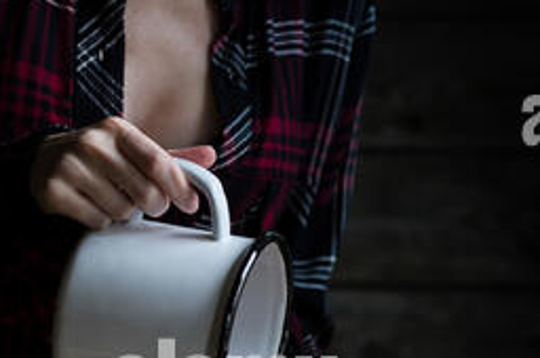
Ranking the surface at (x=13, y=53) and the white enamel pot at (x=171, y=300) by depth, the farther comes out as the surface at (x=13, y=53).
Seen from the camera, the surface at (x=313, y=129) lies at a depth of 1.40 meters.
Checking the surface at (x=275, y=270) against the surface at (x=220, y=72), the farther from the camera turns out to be the surface at (x=220, y=72).
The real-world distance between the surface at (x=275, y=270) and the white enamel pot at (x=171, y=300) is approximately 0.11 meters.
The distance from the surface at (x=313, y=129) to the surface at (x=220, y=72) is 0.12 meters.
